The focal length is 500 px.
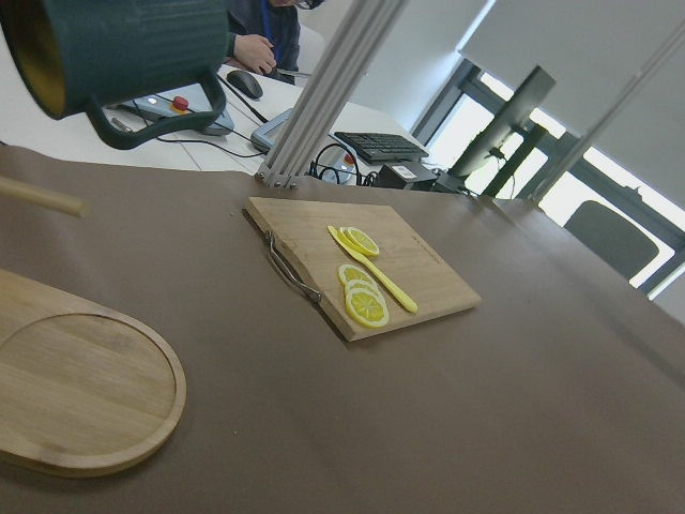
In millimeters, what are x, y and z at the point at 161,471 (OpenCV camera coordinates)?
(-123, 143, 335)

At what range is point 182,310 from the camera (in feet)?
1.507

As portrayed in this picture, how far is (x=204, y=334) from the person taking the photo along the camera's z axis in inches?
17.74

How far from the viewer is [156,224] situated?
53.5cm

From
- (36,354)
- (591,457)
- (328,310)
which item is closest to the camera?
(36,354)

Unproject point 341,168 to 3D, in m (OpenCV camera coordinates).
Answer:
(-0.003, -0.214, 1.165)

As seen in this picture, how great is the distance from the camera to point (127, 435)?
334mm

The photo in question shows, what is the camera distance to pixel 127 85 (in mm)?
270

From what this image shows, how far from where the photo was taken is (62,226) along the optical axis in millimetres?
460

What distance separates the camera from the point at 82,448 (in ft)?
1.022

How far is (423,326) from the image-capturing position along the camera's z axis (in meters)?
0.666

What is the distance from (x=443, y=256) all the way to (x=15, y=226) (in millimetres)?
652

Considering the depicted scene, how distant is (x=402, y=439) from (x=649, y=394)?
64.9 cm

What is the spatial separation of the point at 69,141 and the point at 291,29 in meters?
1.169

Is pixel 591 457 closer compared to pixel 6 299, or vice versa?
pixel 6 299

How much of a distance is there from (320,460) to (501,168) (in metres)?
1.192

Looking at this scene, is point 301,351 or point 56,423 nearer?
point 56,423

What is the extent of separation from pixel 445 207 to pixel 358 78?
50.5 centimetres

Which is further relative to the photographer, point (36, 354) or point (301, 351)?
point (301, 351)

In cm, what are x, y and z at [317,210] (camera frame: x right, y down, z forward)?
(-3.8, -7.2, 72.5)

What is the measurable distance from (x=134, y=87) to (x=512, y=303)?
0.763 m

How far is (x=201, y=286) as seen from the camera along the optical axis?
49.7cm

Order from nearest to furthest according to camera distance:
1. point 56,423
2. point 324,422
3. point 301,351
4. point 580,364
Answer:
1. point 56,423
2. point 324,422
3. point 301,351
4. point 580,364
